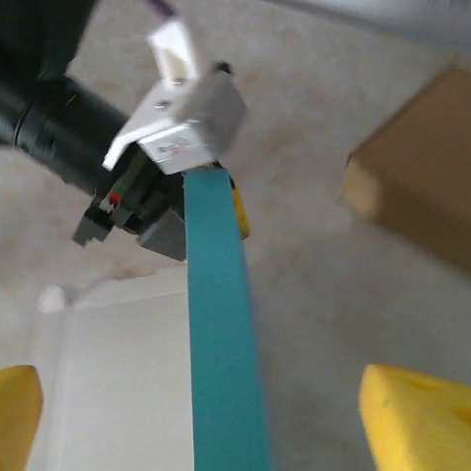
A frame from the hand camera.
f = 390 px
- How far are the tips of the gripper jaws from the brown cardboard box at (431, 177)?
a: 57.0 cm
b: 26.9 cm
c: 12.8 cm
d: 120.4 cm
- b
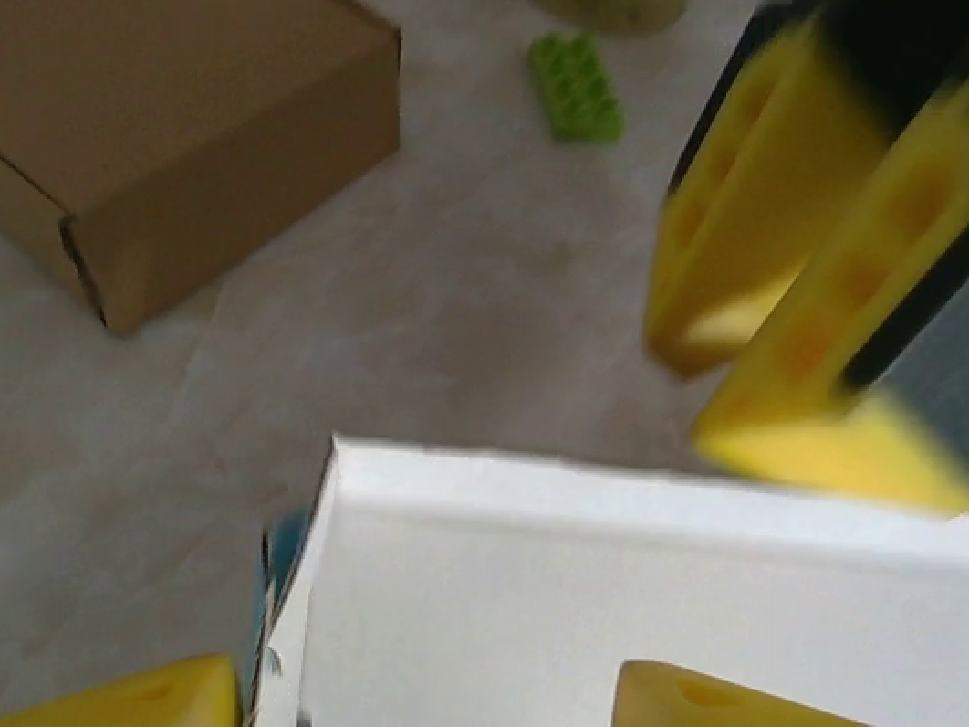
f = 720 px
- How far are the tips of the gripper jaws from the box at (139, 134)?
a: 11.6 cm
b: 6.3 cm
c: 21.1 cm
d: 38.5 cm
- c
